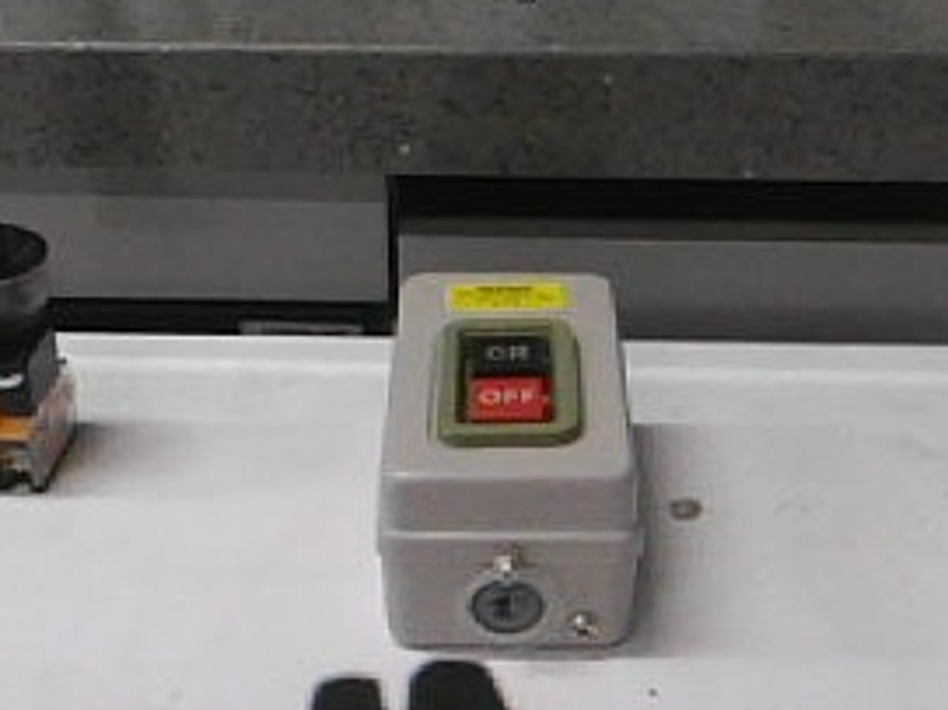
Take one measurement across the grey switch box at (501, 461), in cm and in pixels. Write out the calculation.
Physical size ≈ 5.5 cm
Opposite edges: (383, 461), (634, 461)
Apparent size = 634 − 383 = 251 px
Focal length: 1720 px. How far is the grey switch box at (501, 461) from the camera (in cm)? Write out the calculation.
Depth = focal length × physical size / apparent size = 1720 × 5.5 / 251 = 37.7 cm
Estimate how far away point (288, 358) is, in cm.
51.7
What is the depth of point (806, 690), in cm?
38.0
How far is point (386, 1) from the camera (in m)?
0.516
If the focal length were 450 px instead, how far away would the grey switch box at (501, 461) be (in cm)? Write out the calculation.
Depth = focal length × physical size / apparent size = 450 × 5.5 / 251 = 9.9 cm
